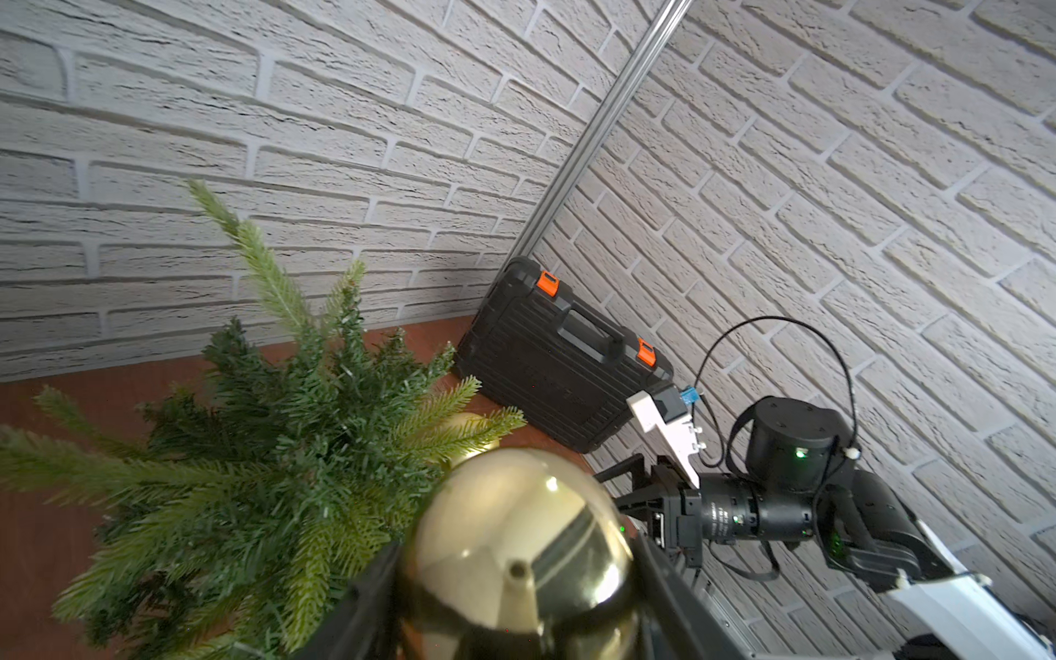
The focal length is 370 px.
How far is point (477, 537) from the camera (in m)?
0.073
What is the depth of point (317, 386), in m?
0.209
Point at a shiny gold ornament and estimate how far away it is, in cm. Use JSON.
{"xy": [515, 571], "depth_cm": 7.0}
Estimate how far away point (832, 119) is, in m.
0.562
